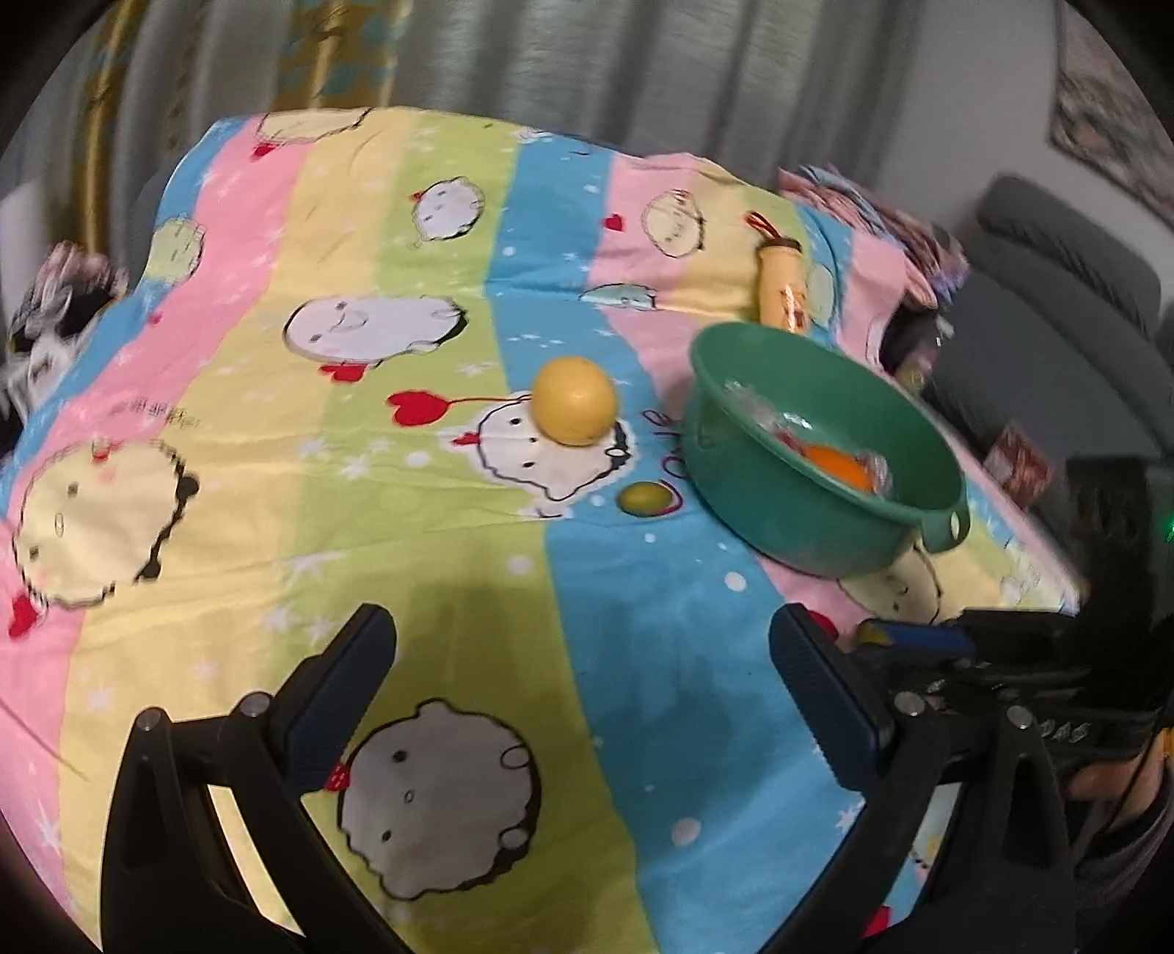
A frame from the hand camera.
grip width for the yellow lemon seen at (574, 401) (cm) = 5.3
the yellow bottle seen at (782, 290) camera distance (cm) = 51.8
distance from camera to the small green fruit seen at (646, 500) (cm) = 23.9
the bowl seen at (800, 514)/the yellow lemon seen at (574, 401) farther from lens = yellow lemon
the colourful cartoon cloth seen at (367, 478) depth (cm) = 21.7
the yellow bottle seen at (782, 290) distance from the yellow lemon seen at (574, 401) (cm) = 42.1
